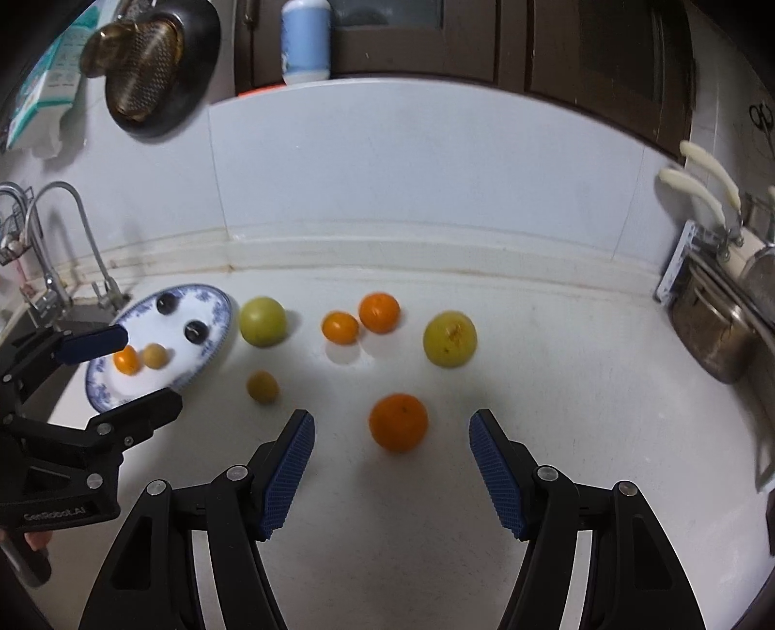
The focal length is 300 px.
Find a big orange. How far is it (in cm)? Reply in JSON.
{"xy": [398, 423], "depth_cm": 18.9}
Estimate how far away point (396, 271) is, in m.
0.388
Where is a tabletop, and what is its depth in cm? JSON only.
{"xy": [557, 388], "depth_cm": 24.8}
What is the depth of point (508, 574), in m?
0.133
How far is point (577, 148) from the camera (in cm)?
26.7
